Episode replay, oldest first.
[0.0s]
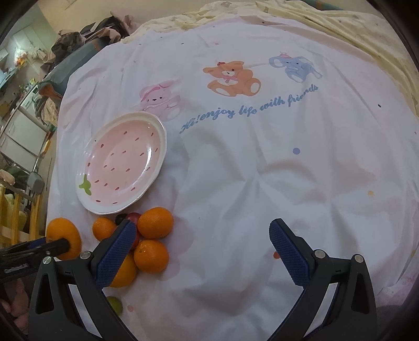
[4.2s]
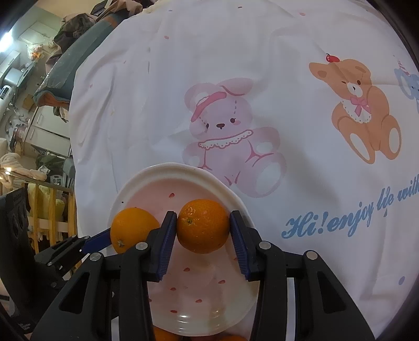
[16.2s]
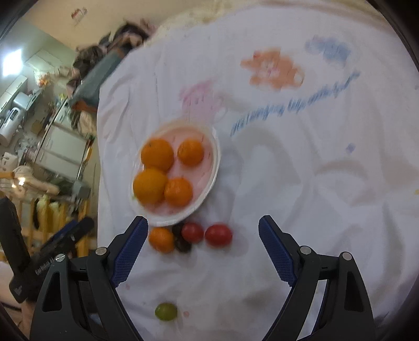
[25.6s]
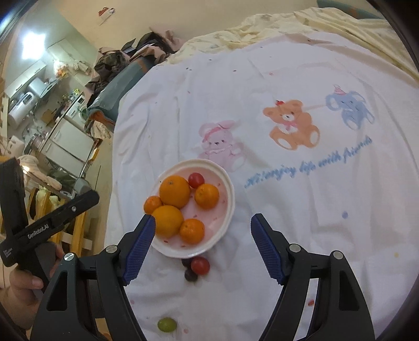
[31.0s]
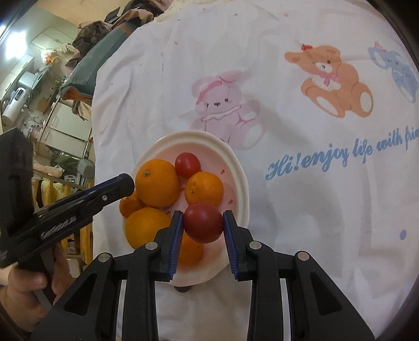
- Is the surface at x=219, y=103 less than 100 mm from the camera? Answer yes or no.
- no
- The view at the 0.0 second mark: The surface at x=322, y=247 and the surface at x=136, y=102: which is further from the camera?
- the surface at x=136, y=102
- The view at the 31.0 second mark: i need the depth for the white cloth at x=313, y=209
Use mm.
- 117 mm
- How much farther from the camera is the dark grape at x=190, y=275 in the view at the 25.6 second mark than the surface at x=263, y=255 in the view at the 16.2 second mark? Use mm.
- 71 mm
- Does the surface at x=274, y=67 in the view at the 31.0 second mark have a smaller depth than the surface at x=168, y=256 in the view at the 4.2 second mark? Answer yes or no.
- no
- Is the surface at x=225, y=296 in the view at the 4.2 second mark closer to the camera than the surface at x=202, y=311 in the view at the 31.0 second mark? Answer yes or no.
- yes
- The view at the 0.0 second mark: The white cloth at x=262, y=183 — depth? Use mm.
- 193 mm
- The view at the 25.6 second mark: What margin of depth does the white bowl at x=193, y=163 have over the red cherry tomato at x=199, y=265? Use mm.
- 107 mm
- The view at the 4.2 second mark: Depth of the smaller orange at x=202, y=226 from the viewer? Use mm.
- 105 mm
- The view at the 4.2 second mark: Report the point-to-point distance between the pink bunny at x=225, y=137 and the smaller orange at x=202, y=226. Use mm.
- 96 mm
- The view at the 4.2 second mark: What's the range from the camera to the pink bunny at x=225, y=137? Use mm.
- 162 mm
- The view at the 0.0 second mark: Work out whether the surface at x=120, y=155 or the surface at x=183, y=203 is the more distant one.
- the surface at x=120, y=155
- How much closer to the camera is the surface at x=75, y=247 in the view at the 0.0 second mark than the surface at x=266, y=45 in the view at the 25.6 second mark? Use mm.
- 323 mm
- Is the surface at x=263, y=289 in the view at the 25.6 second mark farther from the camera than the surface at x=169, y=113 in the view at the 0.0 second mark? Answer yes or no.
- no
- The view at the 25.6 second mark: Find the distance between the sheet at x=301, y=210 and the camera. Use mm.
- 207 mm
